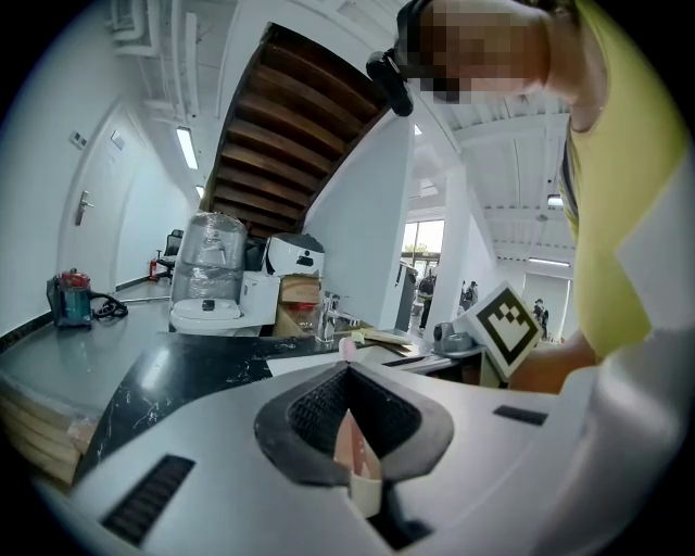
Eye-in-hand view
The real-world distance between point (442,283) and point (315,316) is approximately 1.32 m.
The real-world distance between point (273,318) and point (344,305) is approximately 0.62 m.
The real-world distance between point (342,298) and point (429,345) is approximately 0.93 m.
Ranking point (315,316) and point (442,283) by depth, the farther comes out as point (442,283).
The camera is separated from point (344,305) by 1.46 m.
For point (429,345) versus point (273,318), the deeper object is point (273,318).
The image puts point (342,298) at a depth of 1.50 m.
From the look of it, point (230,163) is 1.37 m from the camera.
